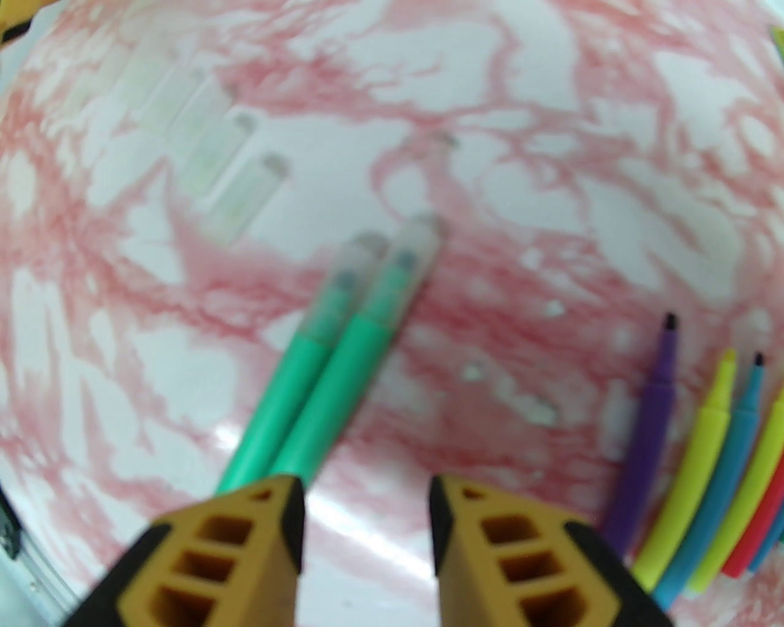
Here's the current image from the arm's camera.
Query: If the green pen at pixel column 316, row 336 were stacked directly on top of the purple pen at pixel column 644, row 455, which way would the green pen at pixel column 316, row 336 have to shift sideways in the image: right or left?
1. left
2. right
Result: 2
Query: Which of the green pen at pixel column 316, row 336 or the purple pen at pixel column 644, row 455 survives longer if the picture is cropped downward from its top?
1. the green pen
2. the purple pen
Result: 2
